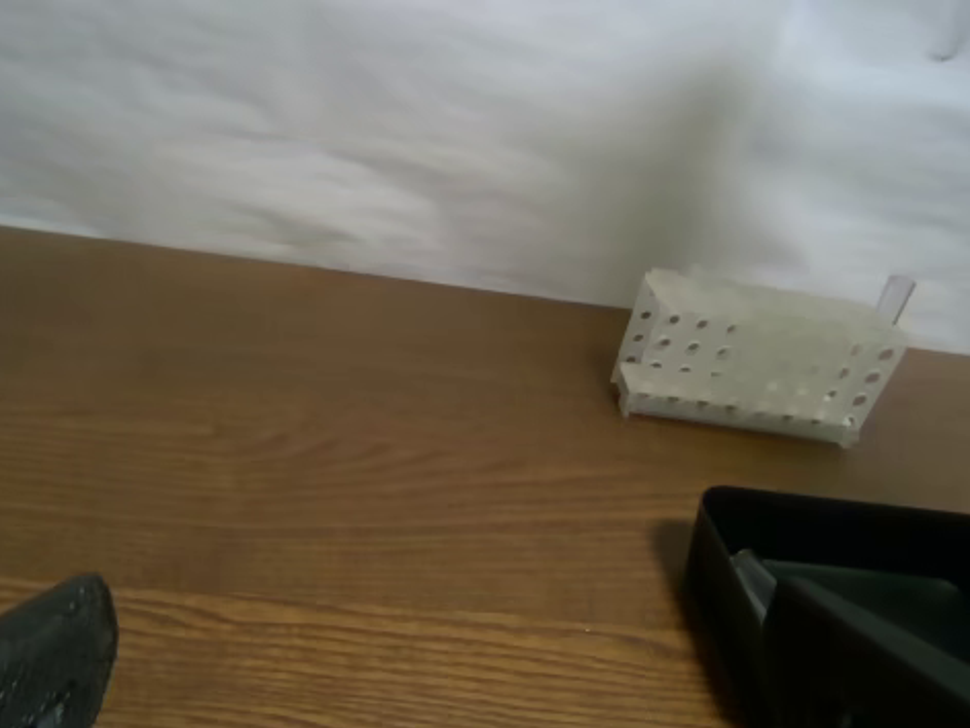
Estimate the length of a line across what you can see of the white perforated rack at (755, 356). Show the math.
Physical size ≈ 19.5 cm
Edge pixels: (624, 330), (898, 365)
Size in pixels = √((898 - 624)² + (365 - 330)²) = 276 px
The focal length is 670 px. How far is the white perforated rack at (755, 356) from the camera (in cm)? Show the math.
Distance = focal length × physical size / size in pixels = 670 × 19.5 / 276 = 47.3 cm
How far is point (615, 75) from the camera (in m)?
0.544
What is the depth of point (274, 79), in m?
0.542
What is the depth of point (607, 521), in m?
0.382
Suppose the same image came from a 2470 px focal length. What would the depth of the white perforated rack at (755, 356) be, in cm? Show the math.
Distance = focal length × physical size / size in pixels = 2470 × 19.5 / 276 = 174.5 cm
